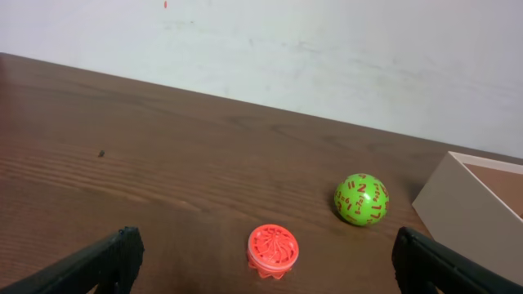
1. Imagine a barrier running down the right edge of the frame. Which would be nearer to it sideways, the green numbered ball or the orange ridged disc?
the green numbered ball
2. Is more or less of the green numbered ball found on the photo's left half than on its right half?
less
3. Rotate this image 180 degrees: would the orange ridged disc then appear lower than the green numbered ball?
no
